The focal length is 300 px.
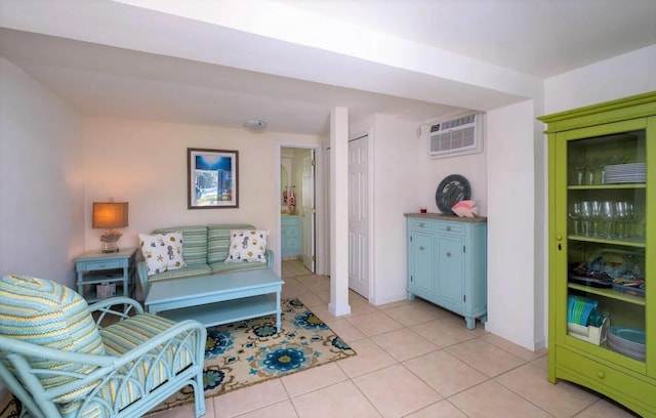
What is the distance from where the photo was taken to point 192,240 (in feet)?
11.6

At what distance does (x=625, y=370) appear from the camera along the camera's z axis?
1.69 meters

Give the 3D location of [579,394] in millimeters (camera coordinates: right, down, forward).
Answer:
(1594, 1179, 1889)

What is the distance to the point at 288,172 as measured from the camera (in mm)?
6531

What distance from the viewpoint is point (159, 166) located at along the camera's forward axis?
3.66 meters

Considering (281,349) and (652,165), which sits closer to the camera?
(652,165)

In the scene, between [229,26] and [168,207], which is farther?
[168,207]

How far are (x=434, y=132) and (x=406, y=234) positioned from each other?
4.00 ft

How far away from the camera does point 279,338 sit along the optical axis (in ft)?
8.72

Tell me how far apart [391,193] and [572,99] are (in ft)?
5.84

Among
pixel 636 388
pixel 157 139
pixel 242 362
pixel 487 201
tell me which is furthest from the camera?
pixel 157 139

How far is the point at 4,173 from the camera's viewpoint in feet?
6.39

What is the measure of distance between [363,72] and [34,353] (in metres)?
1.99

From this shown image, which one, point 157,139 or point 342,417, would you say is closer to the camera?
point 342,417

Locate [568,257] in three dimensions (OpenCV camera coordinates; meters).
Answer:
(1.56, 0.32, 1.93)

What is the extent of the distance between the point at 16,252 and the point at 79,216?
1285mm

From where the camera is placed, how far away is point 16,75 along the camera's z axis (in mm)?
2096

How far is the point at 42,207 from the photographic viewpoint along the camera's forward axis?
2418 millimetres

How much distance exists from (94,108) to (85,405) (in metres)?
2.95

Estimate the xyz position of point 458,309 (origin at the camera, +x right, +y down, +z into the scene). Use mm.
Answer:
(1270, 981, 2896)

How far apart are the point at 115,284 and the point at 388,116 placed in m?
3.54

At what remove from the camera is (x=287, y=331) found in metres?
2.79

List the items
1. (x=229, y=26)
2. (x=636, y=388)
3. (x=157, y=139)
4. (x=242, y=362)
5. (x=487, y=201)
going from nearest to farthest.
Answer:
(x=229, y=26) < (x=636, y=388) < (x=242, y=362) < (x=487, y=201) < (x=157, y=139)
